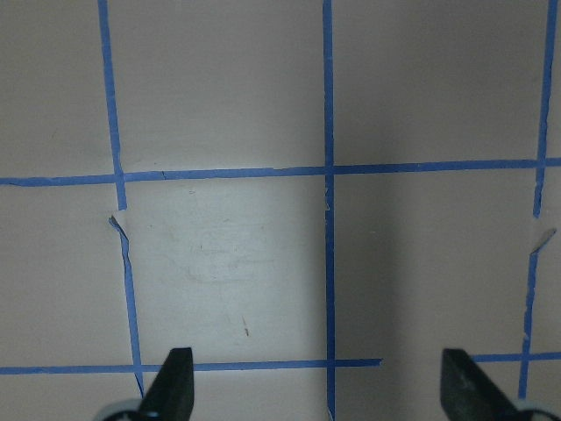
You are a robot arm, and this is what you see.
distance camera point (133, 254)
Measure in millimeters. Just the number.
483

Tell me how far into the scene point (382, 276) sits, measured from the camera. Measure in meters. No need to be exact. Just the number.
0.49

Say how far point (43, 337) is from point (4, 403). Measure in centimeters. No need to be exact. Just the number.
11

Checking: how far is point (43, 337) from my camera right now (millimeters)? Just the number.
501

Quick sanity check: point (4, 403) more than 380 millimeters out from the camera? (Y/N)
Y

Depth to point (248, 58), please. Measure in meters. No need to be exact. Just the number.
0.44

